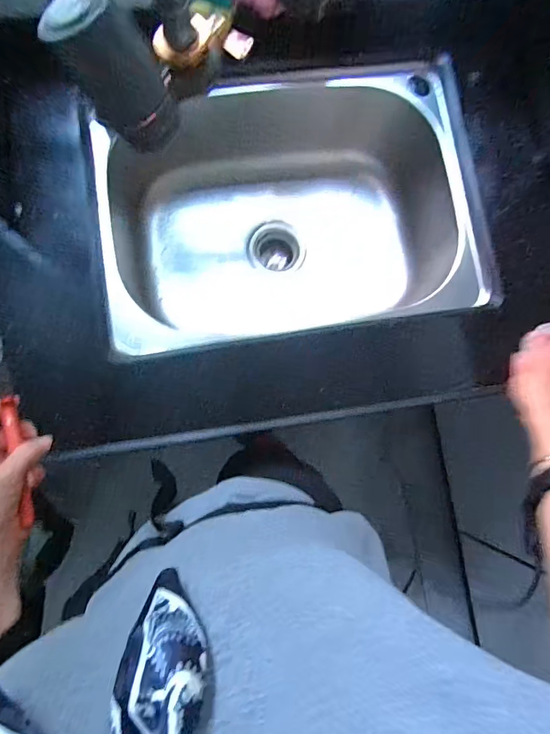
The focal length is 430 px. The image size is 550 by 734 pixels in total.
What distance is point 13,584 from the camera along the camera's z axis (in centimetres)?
37.1

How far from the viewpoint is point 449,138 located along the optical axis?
2.230 feet

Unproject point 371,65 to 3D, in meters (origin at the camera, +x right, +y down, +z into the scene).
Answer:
(0.159, -0.495, 0.709)

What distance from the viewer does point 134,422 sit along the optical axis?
564 millimetres

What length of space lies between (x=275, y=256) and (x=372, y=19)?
0.402 metres

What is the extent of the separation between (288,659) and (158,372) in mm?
434

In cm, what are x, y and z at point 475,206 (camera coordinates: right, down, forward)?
(30.7, -24.6, 66.2)

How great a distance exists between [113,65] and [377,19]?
0.406 meters

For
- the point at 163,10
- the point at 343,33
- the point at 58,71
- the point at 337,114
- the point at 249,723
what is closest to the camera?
the point at 249,723

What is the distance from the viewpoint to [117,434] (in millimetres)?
557

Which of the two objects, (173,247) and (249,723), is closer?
(249,723)

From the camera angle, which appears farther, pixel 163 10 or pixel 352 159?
pixel 352 159

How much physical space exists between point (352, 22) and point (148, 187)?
16.23 inches

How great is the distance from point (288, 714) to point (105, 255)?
59.5 centimetres

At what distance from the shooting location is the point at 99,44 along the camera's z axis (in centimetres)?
59.1

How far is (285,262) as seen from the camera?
2.857 ft

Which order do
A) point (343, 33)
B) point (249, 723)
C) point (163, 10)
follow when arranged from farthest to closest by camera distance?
1. point (343, 33)
2. point (163, 10)
3. point (249, 723)

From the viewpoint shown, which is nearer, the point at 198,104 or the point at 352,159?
the point at 198,104

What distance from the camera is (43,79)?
0.588 metres

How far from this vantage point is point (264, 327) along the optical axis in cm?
86.1

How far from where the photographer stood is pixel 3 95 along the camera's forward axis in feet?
1.925

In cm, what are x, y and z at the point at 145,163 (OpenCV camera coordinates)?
(-22.0, -34.4, 73.0)

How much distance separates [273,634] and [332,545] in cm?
14.1
